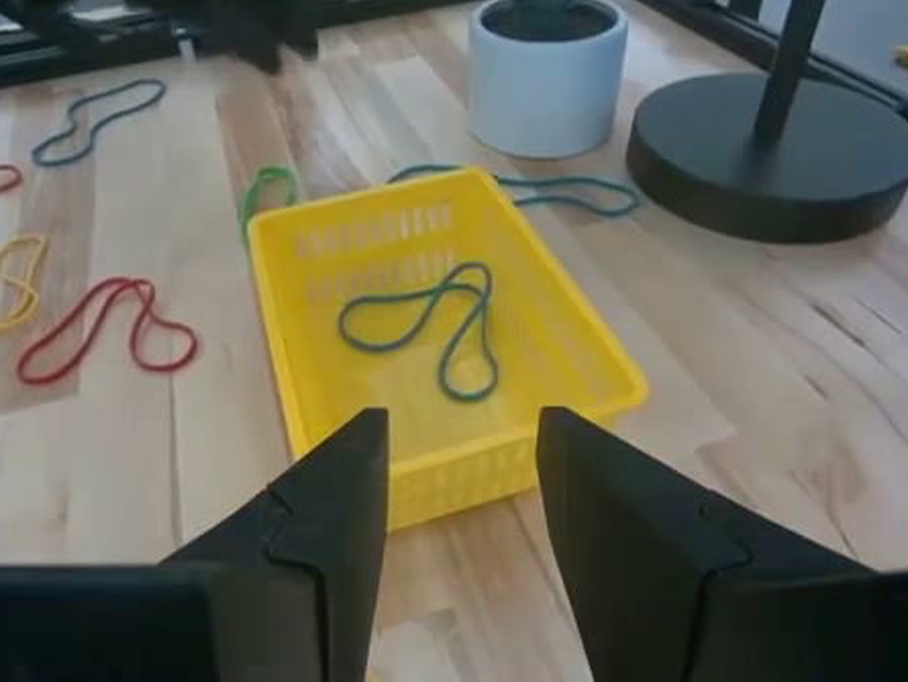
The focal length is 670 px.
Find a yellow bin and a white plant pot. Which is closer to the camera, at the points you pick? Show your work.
Yellow bin: pixel (374, 241), depth ~ 31.4 cm
White plant pot: pixel (543, 82), depth ~ 39.4 cm
Compare the depths: 31.4 < 39.4
Closer to the camera: yellow bin
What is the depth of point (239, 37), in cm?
31.3
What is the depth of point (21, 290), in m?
0.367
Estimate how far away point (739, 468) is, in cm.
25.3
